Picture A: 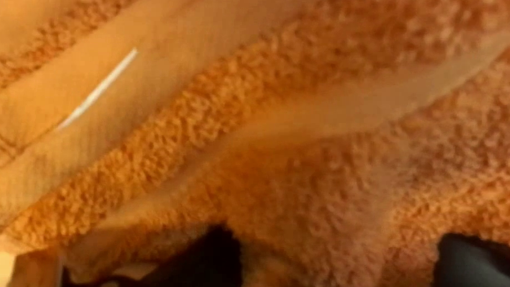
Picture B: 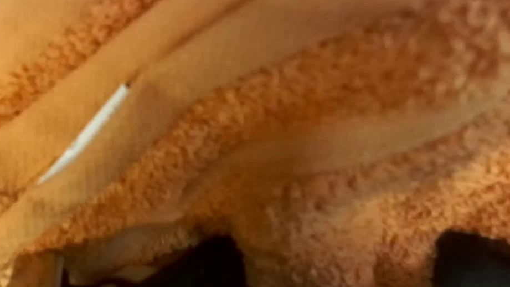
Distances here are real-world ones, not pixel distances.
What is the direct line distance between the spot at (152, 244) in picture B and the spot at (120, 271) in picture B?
about 0.7 in
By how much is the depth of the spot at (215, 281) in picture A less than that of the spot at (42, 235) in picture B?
0.9 in
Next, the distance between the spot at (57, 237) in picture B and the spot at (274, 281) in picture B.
about 2.5 in
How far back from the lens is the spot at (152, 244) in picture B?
about 4.6 in
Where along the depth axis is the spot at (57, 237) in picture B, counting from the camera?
about 4.5 in
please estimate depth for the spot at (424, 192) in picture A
about 4.2 in
